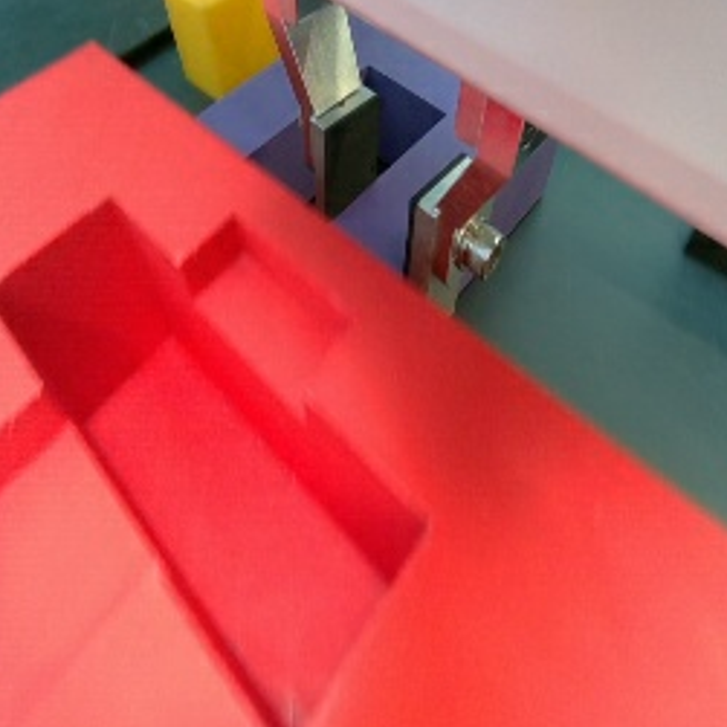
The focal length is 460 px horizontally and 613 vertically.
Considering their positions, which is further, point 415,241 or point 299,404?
point 415,241

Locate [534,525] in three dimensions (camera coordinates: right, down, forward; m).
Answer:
(0.028, 0.020, 0.075)

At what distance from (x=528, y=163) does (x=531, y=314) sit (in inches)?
1.81

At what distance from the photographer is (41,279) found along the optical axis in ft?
0.371

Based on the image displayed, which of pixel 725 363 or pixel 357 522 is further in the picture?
pixel 725 363

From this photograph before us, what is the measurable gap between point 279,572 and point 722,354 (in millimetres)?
154

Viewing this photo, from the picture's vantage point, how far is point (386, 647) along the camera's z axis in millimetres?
67

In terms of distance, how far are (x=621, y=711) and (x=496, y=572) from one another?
21mm

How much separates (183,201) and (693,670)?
124mm

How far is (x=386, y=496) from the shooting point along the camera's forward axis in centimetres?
8.4

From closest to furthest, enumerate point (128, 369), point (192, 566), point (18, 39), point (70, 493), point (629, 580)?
point (629, 580)
point (70, 493)
point (192, 566)
point (128, 369)
point (18, 39)

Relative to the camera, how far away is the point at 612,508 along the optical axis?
0.076 metres

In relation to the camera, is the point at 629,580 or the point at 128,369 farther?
the point at 128,369

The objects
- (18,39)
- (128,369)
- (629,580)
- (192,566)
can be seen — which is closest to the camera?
(629,580)

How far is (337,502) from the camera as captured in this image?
0.361ft

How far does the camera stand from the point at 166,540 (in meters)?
0.123

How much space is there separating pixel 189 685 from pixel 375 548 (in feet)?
0.167

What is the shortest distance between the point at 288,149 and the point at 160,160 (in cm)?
7.8

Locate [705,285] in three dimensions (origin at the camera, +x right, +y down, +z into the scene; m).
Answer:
(0.126, -0.022, 0.168)

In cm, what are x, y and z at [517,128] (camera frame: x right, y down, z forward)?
(3.6, -4.2, 10.8)

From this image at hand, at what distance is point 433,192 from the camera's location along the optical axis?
0.126 metres

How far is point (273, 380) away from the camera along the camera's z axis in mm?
101

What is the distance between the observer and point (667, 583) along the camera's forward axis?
0.230ft
